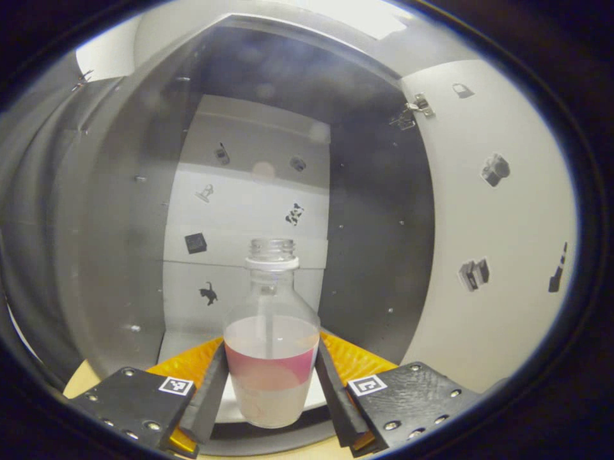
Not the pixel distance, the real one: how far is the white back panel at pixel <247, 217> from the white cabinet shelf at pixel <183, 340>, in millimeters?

Looks like 313 mm.

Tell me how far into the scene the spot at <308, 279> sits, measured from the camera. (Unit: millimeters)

462 mm, roughly.

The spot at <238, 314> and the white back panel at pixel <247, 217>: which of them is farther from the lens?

The more distant is the white back panel at pixel <247, 217>.

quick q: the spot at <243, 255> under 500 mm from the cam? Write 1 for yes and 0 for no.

1

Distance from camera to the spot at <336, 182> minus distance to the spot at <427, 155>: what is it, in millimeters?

229 mm farther.

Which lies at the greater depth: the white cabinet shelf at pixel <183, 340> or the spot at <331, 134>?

The spot at <331, 134>, by depth.

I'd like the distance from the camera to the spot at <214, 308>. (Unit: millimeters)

The camera is 355 mm from the spot at <214, 308>.

